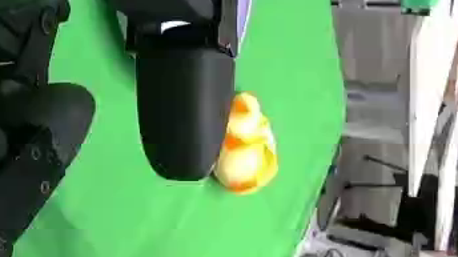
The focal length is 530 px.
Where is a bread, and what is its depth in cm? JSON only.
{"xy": [245, 144], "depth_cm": 51.8}
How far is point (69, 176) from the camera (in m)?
0.360
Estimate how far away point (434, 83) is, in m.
1.468
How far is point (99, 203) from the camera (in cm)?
39.0
